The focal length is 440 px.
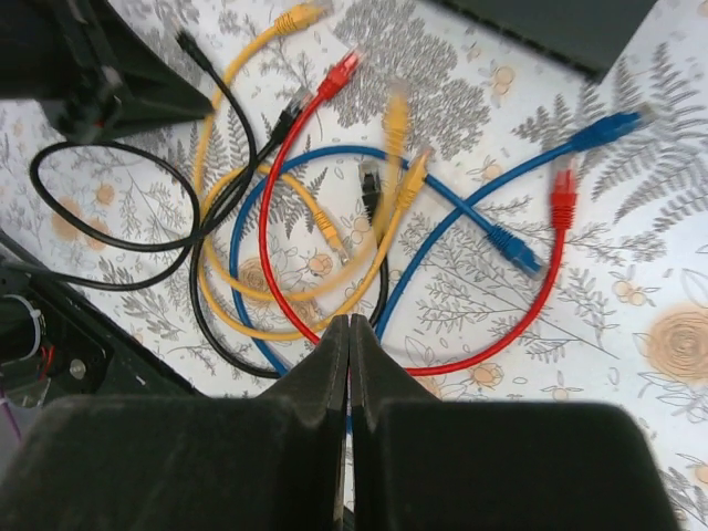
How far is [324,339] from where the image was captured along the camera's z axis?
11.9 cm

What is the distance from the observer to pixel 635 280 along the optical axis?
25.8cm

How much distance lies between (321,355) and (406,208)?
0.666ft

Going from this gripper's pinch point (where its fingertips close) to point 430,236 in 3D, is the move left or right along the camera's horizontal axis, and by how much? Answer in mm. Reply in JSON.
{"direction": "right", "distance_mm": 53}

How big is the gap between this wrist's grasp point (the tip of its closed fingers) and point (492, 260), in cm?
16.5

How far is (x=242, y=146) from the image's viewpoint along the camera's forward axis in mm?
338

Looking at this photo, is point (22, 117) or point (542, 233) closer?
point (542, 233)

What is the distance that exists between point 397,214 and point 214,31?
0.688 feet

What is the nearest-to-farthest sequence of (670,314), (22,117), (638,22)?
(638,22)
(670,314)
(22,117)

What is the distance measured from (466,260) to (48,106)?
0.929 ft

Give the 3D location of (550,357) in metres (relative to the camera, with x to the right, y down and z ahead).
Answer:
(0.126, 0.056, 0.277)

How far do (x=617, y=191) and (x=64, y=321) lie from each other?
0.47 m

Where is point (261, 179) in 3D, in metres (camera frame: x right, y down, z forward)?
(-0.071, -0.070, 0.333)

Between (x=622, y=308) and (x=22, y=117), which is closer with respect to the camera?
(x=622, y=308)

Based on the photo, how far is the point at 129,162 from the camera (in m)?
0.38

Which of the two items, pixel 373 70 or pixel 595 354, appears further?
pixel 373 70

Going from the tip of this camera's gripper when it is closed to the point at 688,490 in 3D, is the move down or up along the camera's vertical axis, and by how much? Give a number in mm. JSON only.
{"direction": "down", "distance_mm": 113}

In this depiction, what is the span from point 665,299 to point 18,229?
0.56 metres

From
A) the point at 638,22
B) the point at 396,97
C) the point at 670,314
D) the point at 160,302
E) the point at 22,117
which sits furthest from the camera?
the point at 22,117

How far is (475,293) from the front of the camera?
290 mm

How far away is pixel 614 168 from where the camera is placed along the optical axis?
0.841ft

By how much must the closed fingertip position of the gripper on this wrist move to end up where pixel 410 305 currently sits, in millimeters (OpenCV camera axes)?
(41, 6, 155)

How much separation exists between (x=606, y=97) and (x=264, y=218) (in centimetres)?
23.4

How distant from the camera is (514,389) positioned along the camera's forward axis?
28.6cm

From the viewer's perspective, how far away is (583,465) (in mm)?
31

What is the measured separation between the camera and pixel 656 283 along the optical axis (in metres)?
0.26

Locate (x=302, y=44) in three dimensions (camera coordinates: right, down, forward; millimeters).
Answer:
(-38, -164, 314)
